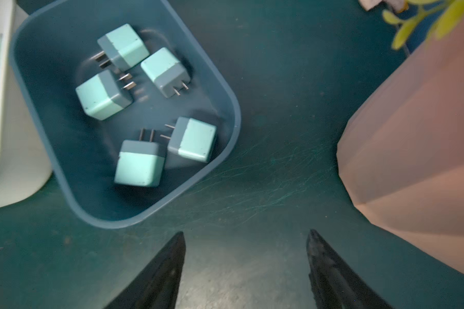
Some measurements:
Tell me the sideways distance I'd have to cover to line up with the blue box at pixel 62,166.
left by 16.5 cm
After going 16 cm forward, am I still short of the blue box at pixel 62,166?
no
